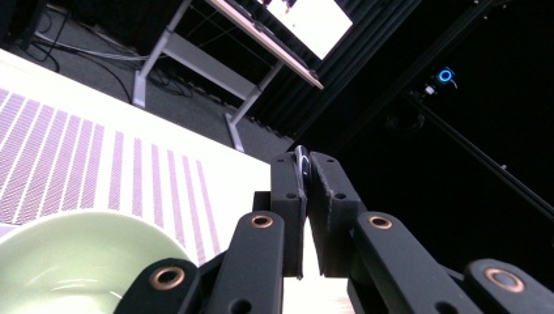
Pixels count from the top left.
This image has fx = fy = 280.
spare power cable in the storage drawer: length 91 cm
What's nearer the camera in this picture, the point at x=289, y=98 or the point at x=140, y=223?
the point at x=140, y=223
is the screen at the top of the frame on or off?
It's on, showing a bright picture.
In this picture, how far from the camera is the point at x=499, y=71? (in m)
~1.347 meters
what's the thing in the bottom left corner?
a pale green bowl
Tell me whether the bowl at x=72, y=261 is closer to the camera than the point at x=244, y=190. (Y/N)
Y
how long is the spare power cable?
91 cm
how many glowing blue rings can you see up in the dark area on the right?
just one
